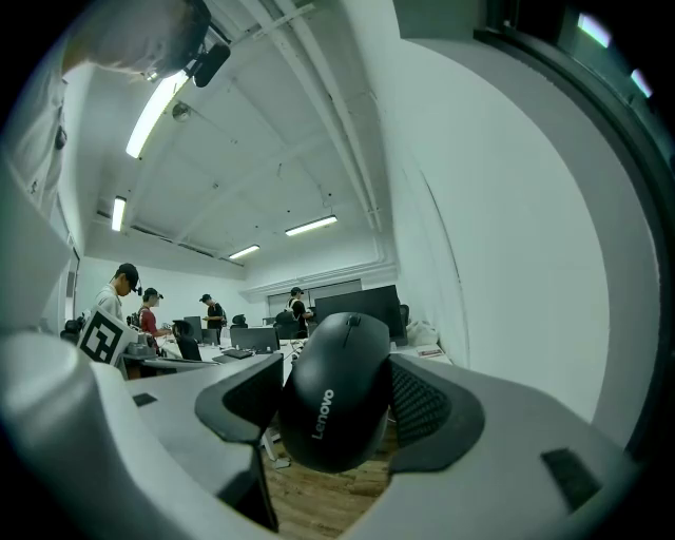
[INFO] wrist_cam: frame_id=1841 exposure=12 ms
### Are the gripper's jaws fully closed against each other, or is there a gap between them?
Partly open, with a gap

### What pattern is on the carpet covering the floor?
The floor looks like wood, not carpet.

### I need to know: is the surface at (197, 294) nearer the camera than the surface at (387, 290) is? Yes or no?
no

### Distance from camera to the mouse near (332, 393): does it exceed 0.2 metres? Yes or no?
no

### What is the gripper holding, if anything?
A black Lenovo computer mouse

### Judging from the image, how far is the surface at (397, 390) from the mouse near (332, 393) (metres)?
approximately 0.04 metres

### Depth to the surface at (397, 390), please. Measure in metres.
approximately 0.08 metres

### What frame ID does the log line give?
The log line gives frame ID 1841.

